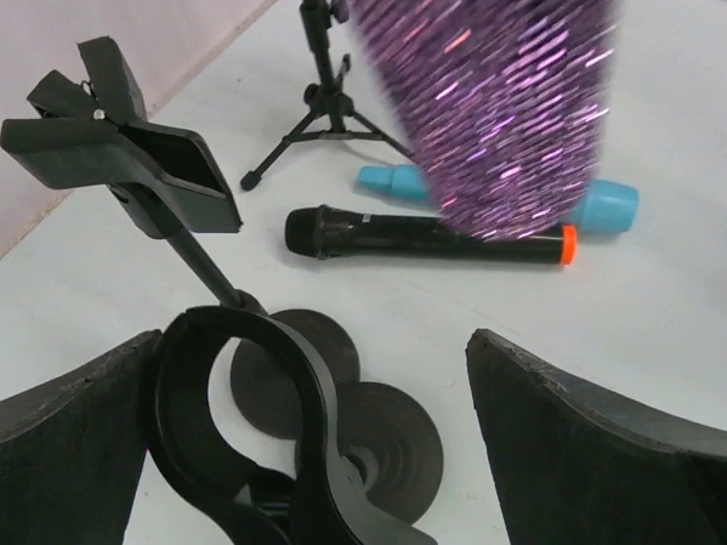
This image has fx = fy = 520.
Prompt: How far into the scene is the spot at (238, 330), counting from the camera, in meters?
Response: 0.12 meters

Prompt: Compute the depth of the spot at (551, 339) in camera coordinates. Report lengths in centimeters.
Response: 43 centimeters

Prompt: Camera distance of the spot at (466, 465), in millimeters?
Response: 391 millimeters

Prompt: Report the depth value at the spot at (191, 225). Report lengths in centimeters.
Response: 17 centimeters

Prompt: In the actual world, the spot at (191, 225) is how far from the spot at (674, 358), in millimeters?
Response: 382 millimeters

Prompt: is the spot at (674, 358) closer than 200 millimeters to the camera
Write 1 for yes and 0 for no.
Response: 0

